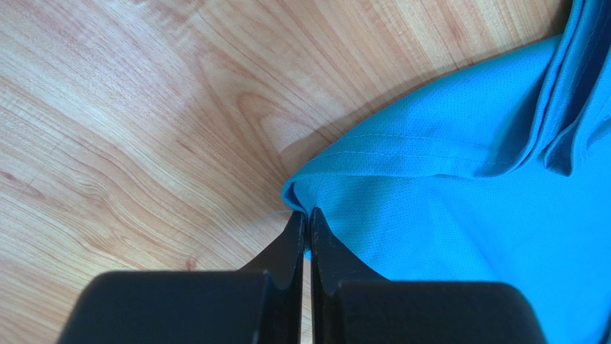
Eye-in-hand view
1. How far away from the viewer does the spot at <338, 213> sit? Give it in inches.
6.0in.
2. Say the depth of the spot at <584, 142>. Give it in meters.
0.161m.
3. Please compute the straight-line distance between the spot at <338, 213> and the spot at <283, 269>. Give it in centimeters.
7.8cm.
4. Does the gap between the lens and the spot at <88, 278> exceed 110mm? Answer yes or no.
Yes.
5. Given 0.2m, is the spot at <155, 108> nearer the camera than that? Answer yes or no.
Yes.
